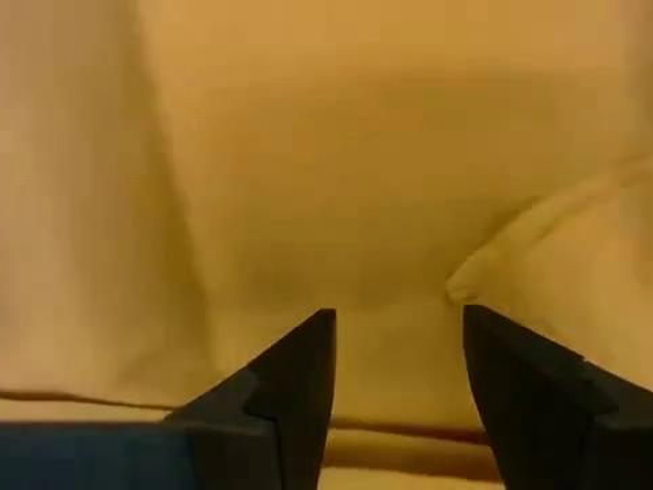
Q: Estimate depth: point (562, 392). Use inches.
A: about 2.4 in
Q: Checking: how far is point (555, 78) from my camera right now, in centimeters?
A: about 10.3 cm
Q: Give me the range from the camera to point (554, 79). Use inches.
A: about 4.0 in
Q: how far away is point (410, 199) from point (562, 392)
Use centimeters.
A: about 6.3 cm
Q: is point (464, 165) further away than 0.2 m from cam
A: no
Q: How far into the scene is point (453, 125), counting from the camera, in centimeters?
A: about 10.6 cm
